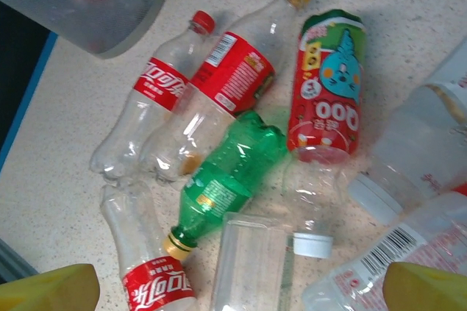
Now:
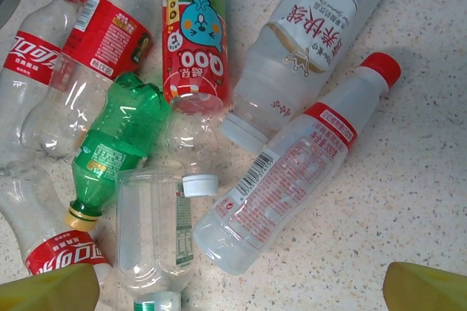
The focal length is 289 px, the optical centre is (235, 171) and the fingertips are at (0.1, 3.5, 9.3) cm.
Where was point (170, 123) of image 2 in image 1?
[287, 170]
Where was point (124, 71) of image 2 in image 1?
[249, 110]
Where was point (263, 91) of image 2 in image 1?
[412, 159]
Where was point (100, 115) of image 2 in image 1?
[217, 149]
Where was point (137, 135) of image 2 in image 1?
[250, 175]
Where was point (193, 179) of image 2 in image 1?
[308, 238]
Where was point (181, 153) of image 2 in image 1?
[296, 204]
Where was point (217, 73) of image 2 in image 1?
[352, 128]
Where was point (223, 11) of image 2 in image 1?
[363, 60]
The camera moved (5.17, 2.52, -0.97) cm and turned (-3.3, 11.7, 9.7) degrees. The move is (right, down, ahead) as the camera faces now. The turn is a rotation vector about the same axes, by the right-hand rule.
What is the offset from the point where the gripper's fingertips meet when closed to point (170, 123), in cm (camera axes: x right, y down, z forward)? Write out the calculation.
Same point in image 1: (287, 170)
Lens distortion: small
Corrected for the turn = (287, 170) rotated by (3.3, -11.7, -9.7) degrees = (225, 150)
Disparity in x = 225 - 170 = 55 px
Pixels from centre = 225 - 235 = -10 px
Depth = (focal length · move right - pixels from centre · move ahead) / disparity = (289 · 5.17 - (-10) · (-0.97)) / 55 = (1494.13 - 9.7) / 55 = 1484.43 / 55 = 27.0 cm
Right of the camera = (x - centre x) · depth / focal length = (170 - 235) · 27.0 / 289 = -6.1 cm
Down from the camera = (y - centre y) · depth / focal length = (123 - 171) · 27.0 / 289 = -4.5 cm
From the fingertips = (right, down, depth) - fingertips = (-6.1, -4.5, 27.0) - (0.1, 3.5, 9.3) = (-6.2, -8.0, 17.7) cm
Between the fingers? no
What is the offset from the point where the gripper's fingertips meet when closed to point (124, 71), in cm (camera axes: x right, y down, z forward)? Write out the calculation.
Same point in image 1: (249, 110)
Lens distortion: small
Corrected for the turn = (249, 110) rotated by (3.3, -11.7, -9.7) degrees = (177, 95)
Disparity in x = 177 - 124 = 53 px
Pixels from centre = 177 - 235 = -58 px
Depth = (focal length · move right - pixels from centre · move ahead) / disparity = (289 · 5.17 - (-58) · (-0.97)) / 53 = (1494.13 - 56.26) / 53 = 1437.87 / 53 = 27.1 cm
Right of the camera = (x - centre x) · depth / focal length = (124 - 235) · 27.1 / 289 = -10.4 cm
Down from the camera = (y - centre y) · depth / focal length = (71 - 171) · 27.1 / 289 = -9.4 cm
From the fingertips = (right, down, depth) - fingertips = (-10.4, -9.4, 27.1) - (0.1, 3.5, 9.3) = (-10.5, -12.9, 17.8) cm
Between the fingers? no
